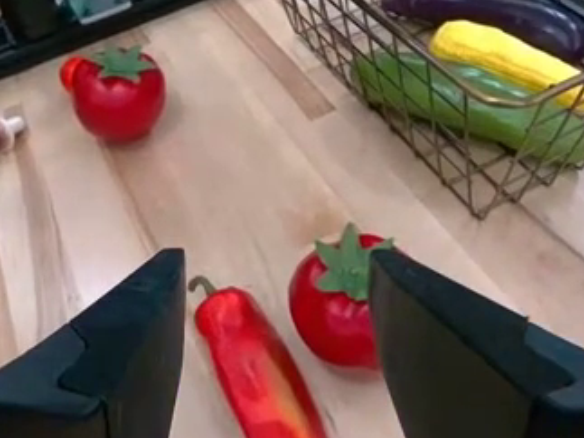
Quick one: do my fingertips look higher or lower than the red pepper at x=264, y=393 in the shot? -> Higher.
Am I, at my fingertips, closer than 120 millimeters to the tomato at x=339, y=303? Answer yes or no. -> No.
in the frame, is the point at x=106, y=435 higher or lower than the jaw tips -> Lower.
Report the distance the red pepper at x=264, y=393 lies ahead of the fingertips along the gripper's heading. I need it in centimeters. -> 12.9 centimeters.
